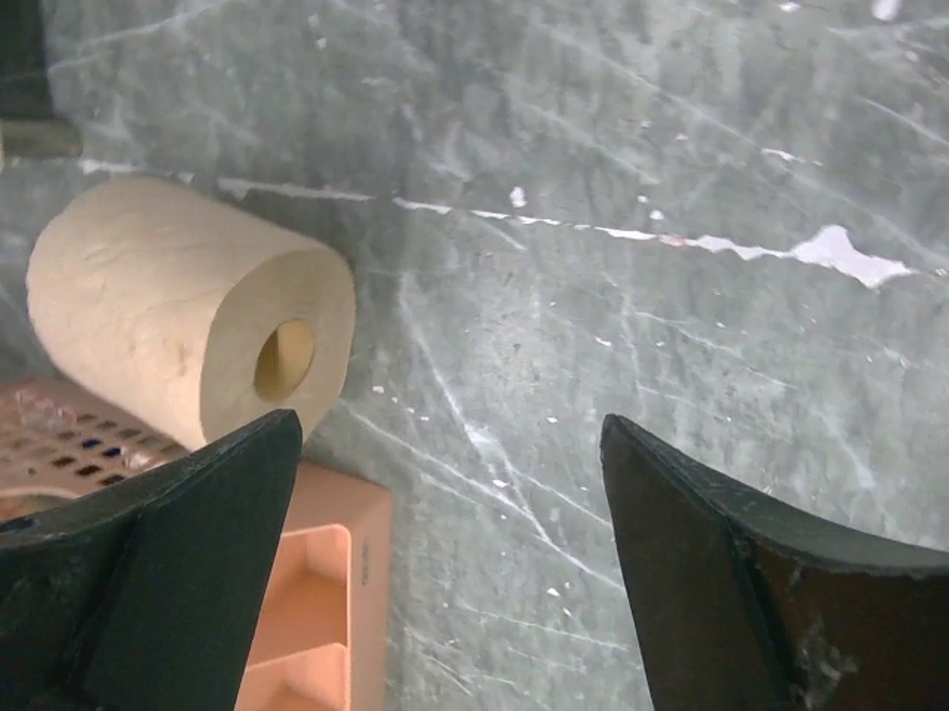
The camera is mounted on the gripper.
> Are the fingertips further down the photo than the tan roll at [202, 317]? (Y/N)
Y.
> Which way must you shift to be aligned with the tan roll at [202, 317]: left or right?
Left, as far as I can tell.
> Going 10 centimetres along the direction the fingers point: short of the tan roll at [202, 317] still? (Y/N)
N
